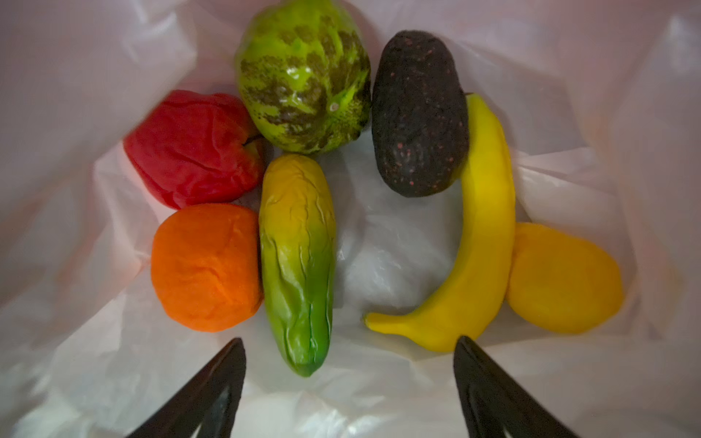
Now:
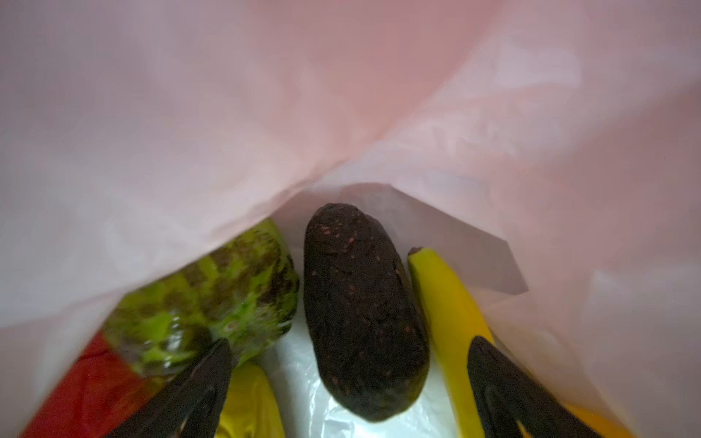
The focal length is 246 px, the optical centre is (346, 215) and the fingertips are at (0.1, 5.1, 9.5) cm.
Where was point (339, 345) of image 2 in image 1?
[408, 122]
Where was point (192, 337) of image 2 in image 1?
[319, 97]
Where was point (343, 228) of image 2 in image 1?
[423, 42]
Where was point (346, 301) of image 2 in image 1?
[419, 93]
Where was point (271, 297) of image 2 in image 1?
[362, 97]
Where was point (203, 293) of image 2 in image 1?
[332, 63]
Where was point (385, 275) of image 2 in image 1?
[451, 83]
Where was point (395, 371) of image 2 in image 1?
[445, 148]
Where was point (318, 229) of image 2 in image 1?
[401, 41]
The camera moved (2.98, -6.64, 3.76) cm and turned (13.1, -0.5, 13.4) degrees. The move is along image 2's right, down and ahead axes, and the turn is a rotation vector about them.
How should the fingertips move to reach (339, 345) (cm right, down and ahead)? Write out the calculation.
In image 1: (408, 122)
Lens distortion: small, but non-square pixels can throw off triangulation
Depth by eye: about 9.6 cm
Right of the camera: about -0.2 cm
Down from the camera: about 4.7 cm
Offset = (right, down, depth) - fingertips = (-0.2, 4.7, 9.6) - (0.1, 5.1, 9.5) = (-0.3, -0.4, 0.1) cm
Between the fingers? yes
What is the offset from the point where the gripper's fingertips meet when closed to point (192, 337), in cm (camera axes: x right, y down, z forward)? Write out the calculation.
In image 1: (319, 97)
Lens distortion: small, but non-square pixels can throw off triangulation
Depth by eye: about 9.3 cm
Right of the camera: about -5.8 cm
Down from the camera: about 4.3 cm
Offset = (right, down, depth) - fingertips = (-5.8, 4.3, 9.3) - (0.1, 5.1, 9.5) = (-5.9, -0.8, -0.2) cm
Between the fingers? no
